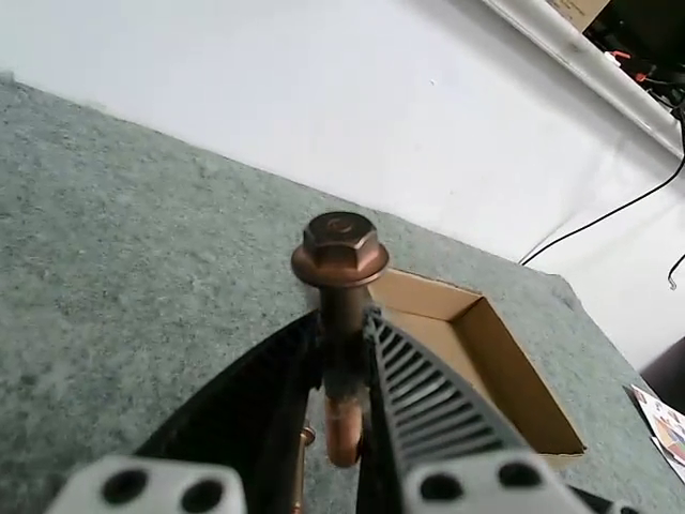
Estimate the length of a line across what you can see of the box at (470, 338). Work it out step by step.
Physical span ≈ 18.2 cm
Edge pixels: (394, 270), (577, 434)
Apparent span = sqrt((577 - 394)^2 + (434 - 270)^2) = 246 px
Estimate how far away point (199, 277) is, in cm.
32.1
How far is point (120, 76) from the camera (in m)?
0.401
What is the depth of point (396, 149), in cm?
53.4
